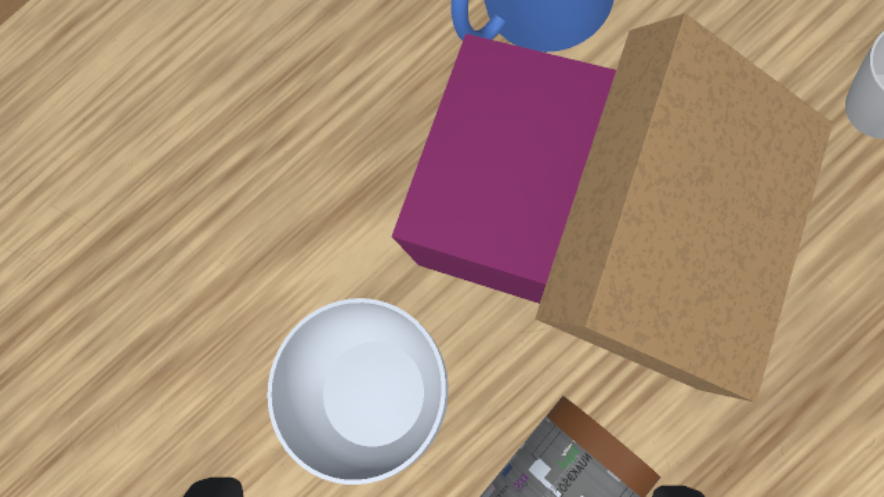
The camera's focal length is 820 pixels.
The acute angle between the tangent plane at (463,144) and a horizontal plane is 0 degrees.
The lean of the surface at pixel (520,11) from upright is 1 degree.
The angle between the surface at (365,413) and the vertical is 90 degrees.
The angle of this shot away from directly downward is 17 degrees.
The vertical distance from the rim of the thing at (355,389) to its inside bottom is 4cm.
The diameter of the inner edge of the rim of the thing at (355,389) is 10cm.
